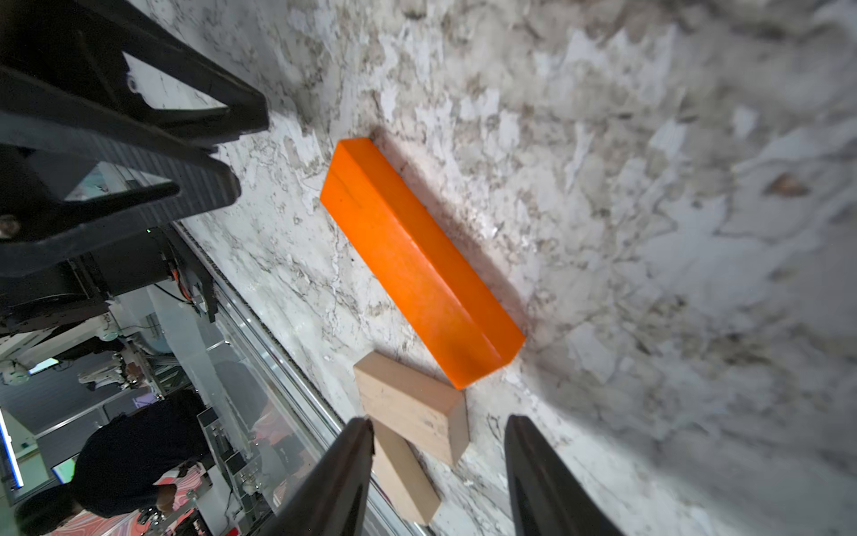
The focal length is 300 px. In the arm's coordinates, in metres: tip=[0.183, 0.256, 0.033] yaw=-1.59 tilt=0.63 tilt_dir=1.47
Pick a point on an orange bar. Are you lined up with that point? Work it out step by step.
Orange bar: pixel (444, 300)
Going straight down, the gripper lands at: (480, 376)
Error right in the picture ≈ -0.007 m
Error up in the picture ≈ 0.037 m
Picture right, in the arm's axes = (cos(yaw), sin(yaw)) = (cos(-1.59), sin(-1.59)) = (-0.019, -1.000)
Picture up, in the arm's axes = (-sin(yaw), cos(yaw)) = (1.000, -0.019)
Move = error right * picture right + error up * picture up = -0.007 * (-0.019, -1.000) + 0.037 * (1.000, -0.019) = (0.037, 0.006) m
Goal = tip + move = (0.183, 0.256) + (0.037, 0.006) = (0.220, 0.262) m
Distance to move = sqrt(0.037^2 + 0.006^2) = 0.037 m
Lined up (within 0.02 m)? 0.037 >= 0.02, so no
